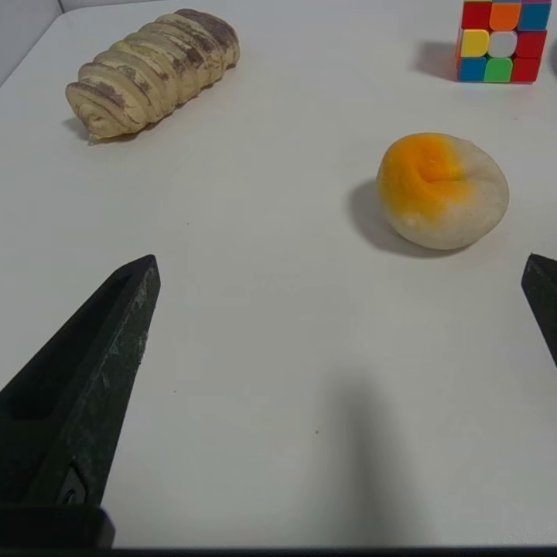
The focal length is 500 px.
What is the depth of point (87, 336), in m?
0.092
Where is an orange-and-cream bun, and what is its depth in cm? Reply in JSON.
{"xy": [442, 186], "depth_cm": 23.1}
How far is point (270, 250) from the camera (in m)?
0.259
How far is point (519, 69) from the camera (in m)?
0.351
